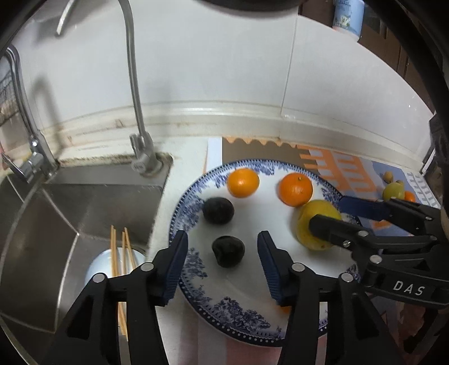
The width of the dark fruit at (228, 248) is 25 millimeters.
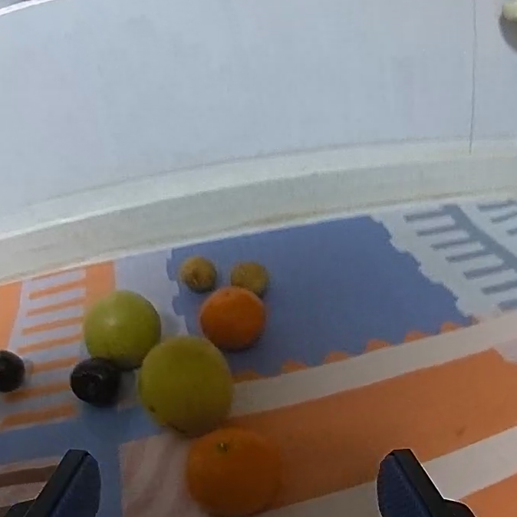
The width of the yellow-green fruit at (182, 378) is 47 millimeters.
